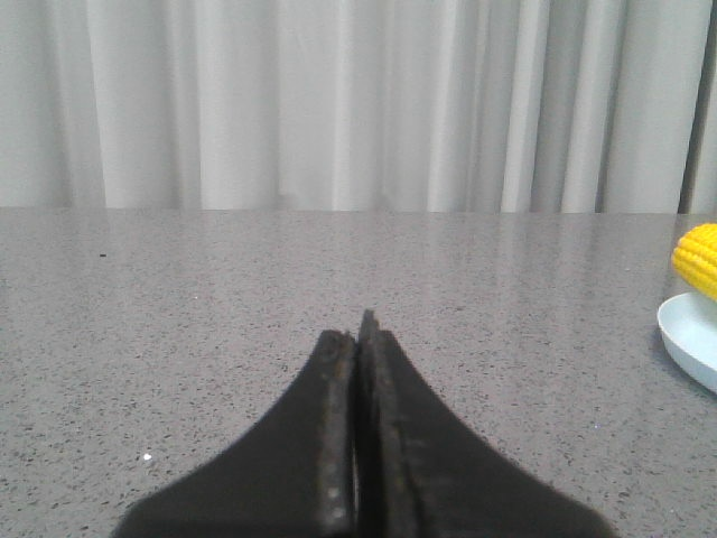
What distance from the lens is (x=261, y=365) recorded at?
1.127 ft

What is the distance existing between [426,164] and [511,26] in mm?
204

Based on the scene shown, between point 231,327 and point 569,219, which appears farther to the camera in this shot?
point 569,219

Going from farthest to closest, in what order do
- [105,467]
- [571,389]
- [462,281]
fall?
[462,281], [571,389], [105,467]

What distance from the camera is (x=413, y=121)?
0.740 meters

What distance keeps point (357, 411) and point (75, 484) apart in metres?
0.200

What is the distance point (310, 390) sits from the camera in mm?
91

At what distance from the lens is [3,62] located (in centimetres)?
69.2

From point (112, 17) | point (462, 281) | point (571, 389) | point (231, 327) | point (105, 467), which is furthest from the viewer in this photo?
point (112, 17)

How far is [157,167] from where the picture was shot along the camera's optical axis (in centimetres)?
75.0

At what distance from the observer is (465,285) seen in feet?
1.588

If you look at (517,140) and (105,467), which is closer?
(105,467)

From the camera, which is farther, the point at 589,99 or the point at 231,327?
the point at 589,99

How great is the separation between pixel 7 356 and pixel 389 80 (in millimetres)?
542

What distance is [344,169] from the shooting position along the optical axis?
739 millimetres

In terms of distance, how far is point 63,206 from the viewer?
2.511 ft

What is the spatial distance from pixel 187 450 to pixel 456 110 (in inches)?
22.69

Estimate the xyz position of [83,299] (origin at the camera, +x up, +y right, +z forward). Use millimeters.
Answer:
(-45, -221, 444)

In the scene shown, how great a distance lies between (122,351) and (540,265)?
1.253 ft

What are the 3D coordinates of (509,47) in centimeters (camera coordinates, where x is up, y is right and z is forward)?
(25.6, 19.5, 72.1)

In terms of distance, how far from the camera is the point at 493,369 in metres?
0.343

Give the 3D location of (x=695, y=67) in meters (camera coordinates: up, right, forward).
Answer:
(0.230, 0.438, 0.723)

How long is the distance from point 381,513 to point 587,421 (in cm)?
25.5
